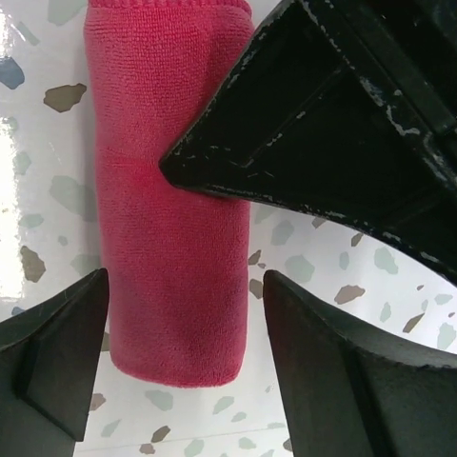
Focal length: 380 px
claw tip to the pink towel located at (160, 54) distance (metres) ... 0.082
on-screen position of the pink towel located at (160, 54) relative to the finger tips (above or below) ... above
